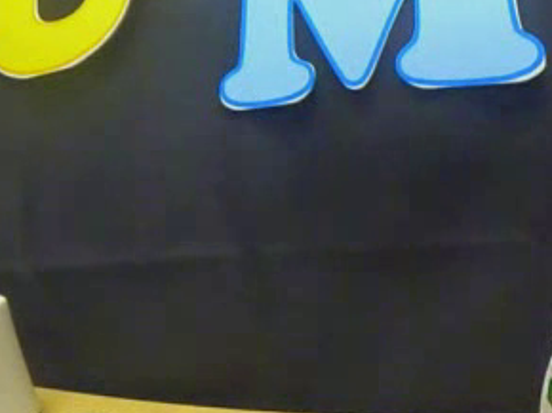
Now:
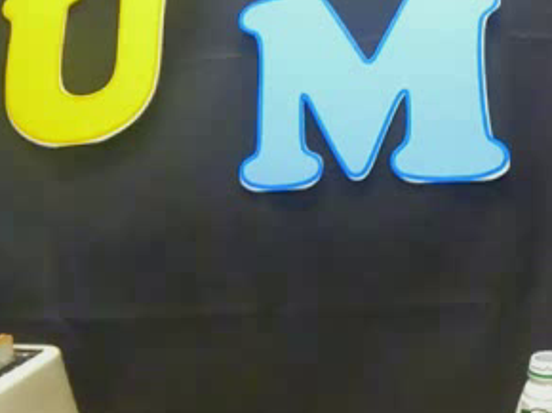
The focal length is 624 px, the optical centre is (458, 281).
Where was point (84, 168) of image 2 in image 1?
[57, 100]
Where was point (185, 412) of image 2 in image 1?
[155, 379]
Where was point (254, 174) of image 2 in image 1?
[236, 90]
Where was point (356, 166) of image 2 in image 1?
[355, 72]
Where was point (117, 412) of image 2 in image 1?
[79, 377]
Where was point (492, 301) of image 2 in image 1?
[527, 240]
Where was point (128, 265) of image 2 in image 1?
[96, 206]
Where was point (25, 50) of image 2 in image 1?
out of view
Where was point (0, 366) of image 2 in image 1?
out of view
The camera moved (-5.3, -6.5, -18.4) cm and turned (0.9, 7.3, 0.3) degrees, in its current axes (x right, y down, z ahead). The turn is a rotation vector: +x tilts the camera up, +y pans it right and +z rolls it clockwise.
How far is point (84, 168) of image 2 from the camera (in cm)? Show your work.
Match in image 1: (57, 100)
Lens distortion: too large to triangulate
Depth ≈ 73.4 cm
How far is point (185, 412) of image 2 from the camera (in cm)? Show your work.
Match in image 1: (155, 379)
Lens distortion: too large to triangulate
Depth ≈ 80.6 cm
